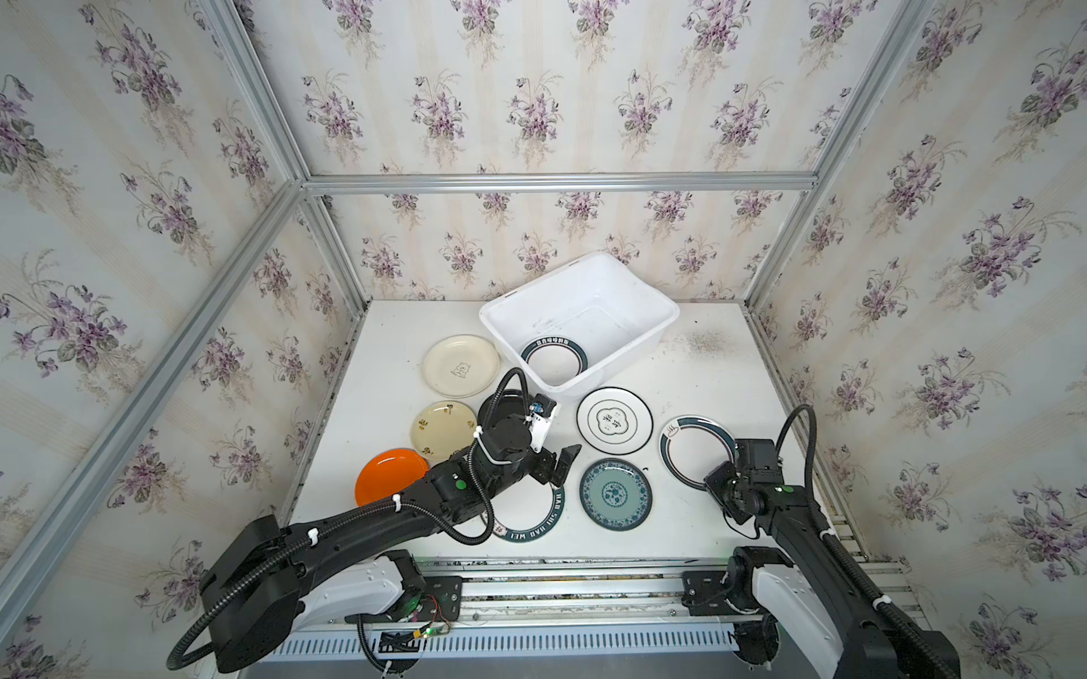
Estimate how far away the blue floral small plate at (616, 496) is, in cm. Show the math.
Edge pixels: (590, 521), (641, 470)
Real span ~ 15.3 cm
Span in pixels = sqrt((641 - 590)**2 + (521 - 470)**2) = 72 px
Focal length ~ 410 px
Distance = focal length * real span / span in pixels = 410 * 15.3 / 72 = 87.1 cm
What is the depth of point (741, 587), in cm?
67.9
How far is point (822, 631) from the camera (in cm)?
51.1
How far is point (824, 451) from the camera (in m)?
0.992
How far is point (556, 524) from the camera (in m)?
0.817
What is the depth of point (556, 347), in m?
1.115
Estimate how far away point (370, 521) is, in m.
0.484
